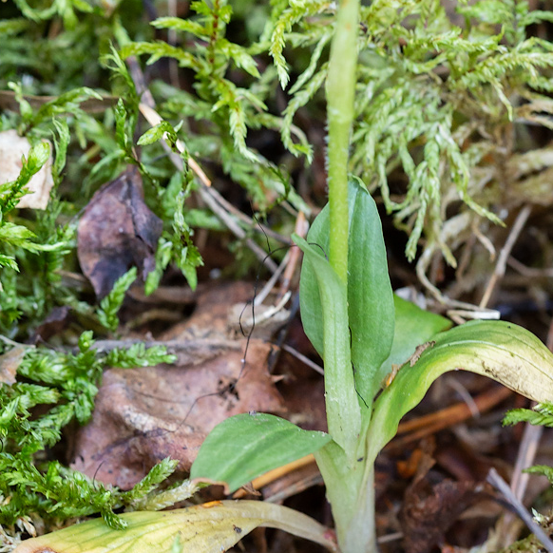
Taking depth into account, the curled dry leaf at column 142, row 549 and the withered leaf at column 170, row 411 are 1 inch apart.
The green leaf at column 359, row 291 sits 5 inches from the camera.
